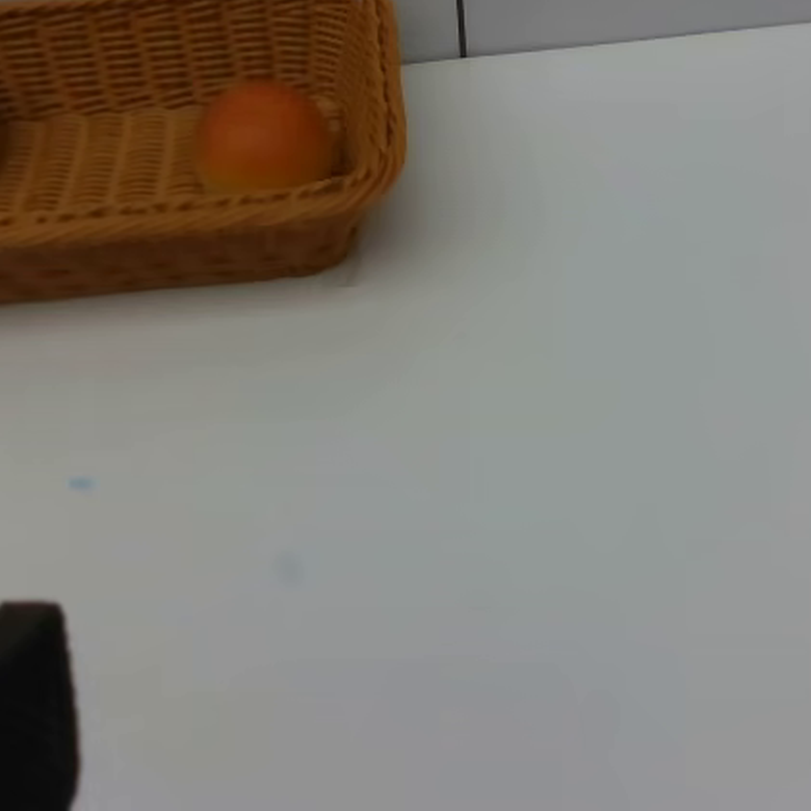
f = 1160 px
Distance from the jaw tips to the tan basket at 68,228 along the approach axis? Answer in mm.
approximately 374 millimetres

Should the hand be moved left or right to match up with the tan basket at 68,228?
left

